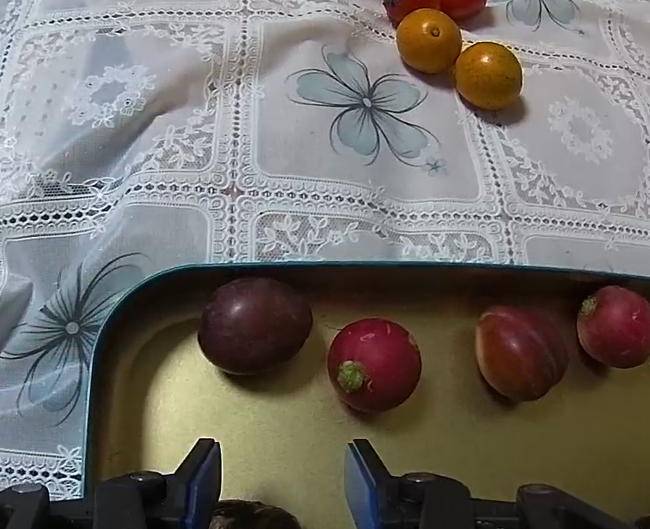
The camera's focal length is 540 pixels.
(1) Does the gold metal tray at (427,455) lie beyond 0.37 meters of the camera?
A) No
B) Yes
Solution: A
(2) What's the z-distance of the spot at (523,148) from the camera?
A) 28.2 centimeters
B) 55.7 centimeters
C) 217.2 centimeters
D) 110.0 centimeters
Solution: A
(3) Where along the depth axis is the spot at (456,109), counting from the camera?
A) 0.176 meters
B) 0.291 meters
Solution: B
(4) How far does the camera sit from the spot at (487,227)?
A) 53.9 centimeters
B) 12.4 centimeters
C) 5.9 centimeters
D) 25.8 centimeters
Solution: D
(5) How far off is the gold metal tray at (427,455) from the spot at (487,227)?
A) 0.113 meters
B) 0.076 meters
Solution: A
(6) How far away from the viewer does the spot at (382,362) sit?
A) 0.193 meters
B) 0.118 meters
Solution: A
